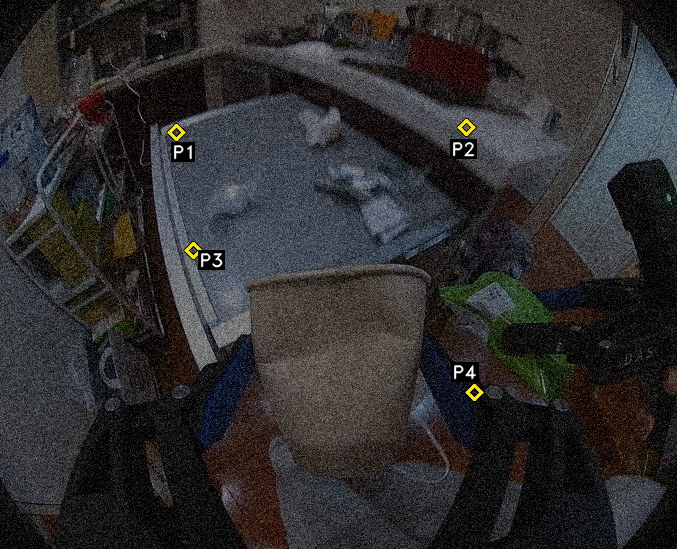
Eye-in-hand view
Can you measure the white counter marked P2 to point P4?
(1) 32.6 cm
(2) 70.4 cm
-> 1
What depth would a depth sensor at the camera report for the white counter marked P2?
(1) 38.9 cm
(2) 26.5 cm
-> 2
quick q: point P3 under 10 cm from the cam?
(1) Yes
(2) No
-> 2
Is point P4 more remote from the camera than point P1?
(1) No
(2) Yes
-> 1
